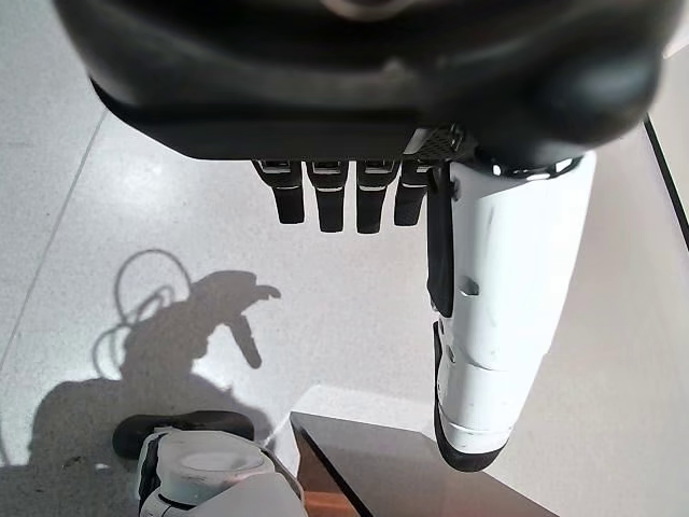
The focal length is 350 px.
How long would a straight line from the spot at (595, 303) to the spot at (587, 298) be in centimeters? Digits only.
4
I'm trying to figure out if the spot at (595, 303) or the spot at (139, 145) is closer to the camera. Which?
spot at (139, 145)
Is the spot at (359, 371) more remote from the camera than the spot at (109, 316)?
yes
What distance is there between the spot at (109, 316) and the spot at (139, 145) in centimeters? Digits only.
29
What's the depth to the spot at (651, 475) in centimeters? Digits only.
95
